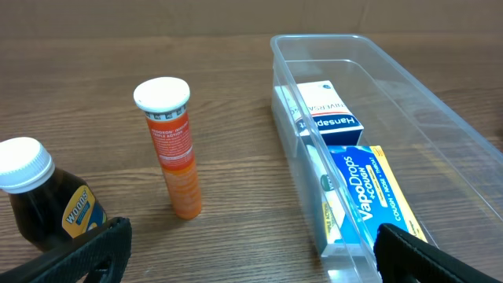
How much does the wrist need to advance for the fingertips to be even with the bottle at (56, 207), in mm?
Something like 60 millimeters.
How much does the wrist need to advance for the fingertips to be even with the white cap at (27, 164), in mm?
Something like 53 millimeters.
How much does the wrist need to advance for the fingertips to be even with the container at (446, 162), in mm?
Something like 132 millimeters.
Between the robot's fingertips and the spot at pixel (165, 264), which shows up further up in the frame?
In the frame, the robot's fingertips appear further up.
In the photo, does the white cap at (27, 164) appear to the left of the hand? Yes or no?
Yes.
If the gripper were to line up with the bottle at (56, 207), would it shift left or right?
Pretty sure it's left.
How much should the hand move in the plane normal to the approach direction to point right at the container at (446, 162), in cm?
Move 18.0 centimeters to the right and 4.8 centimeters down.
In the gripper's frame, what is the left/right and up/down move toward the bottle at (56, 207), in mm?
To center the bottle at (56, 207) on the tool axis, the gripper moves 129 millimeters to the left and 40 millimeters down.
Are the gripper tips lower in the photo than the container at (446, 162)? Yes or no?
Yes.
